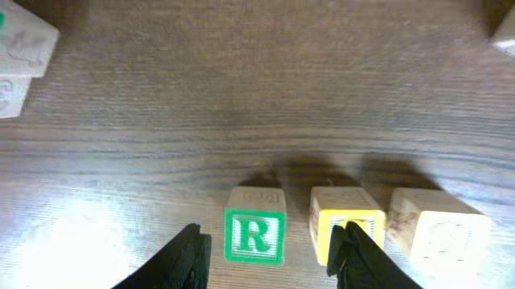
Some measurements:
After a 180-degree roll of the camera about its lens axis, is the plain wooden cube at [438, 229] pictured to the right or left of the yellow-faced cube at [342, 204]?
left

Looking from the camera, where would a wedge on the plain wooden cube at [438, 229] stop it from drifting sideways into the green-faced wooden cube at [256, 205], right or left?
left

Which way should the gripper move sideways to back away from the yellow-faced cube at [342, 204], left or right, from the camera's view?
left

